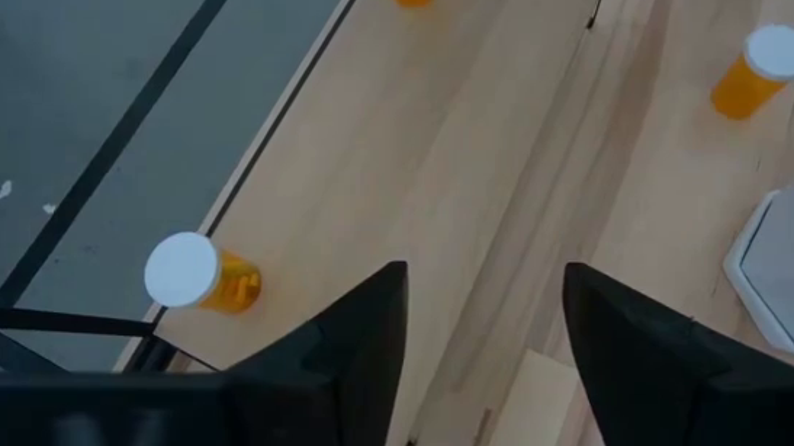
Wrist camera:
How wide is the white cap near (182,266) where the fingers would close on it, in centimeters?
I'd estimate 4.5 centimeters.
